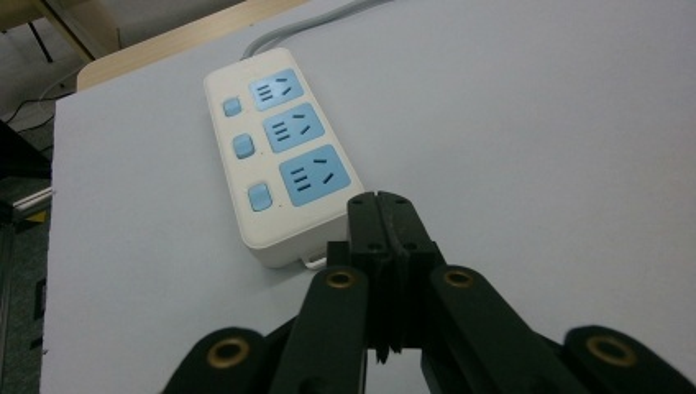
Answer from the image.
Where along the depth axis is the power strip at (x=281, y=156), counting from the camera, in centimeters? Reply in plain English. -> The camera sees the power strip at (x=281, y=156) at a depth of 21.3 cm.
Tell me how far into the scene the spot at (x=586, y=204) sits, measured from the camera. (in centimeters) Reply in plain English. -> In this image, the depth of the spot at (x=586, y=204) is roughly 20.0 cm.
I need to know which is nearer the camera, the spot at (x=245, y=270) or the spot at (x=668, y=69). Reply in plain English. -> Between the spot at (x=245, y=270) and the spot at (x=668, y=69), the one more in the foreground is the spot at (x=245, y=270).
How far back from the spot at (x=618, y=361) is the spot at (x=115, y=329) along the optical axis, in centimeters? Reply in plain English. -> Behind the spot at (x=618, y=361), at a greater camera distance, sits the spot at (x=115, y=329), by 14.6 cm.
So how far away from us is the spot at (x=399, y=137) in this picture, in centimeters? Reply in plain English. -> The spot at (x=399, y=137) appears at a camera distance of 24.7 cm.
